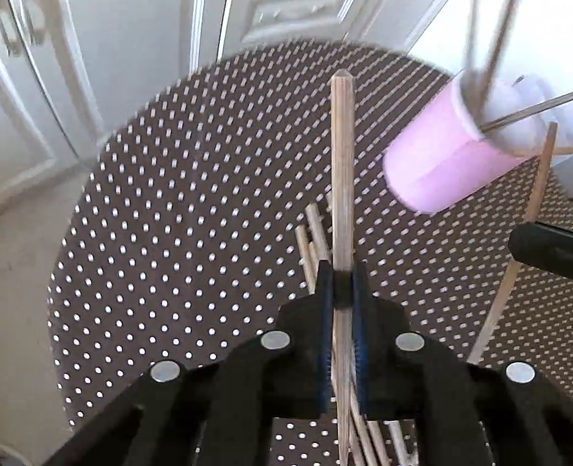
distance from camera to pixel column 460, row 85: 21.4 centimetres
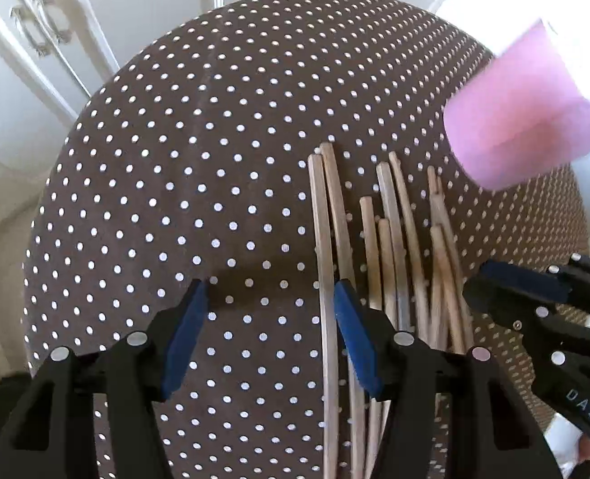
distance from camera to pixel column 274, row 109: 13.1 centimetres
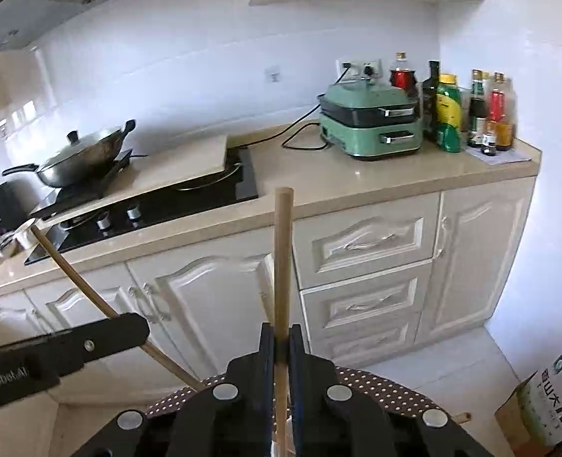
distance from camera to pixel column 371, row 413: 6.4 centimetres
